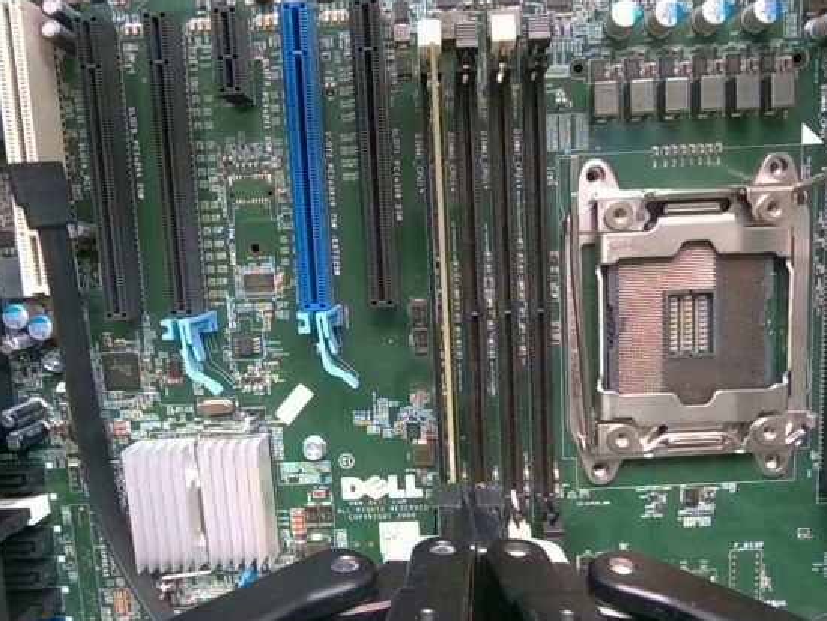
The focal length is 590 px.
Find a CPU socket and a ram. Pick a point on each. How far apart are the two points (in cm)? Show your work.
CPU socket: at (690, 322), depth: about 18.6 cm
Ram: at (441, 260), depth: about 18.1 cm
Gap across the image: about 8.1 cm
Depth gap = 18.6 - 18.1 = 0.5 cm
Distance = sqrt(gap across the image^2 + depth gap^2) = sqrt(8.1^2 + 0.5^2) = 8.1 cm
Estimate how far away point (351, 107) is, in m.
0.182
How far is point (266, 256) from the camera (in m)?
0.188
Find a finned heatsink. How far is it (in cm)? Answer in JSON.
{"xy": [203, 502], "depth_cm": 18.7}
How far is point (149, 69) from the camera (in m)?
0.175
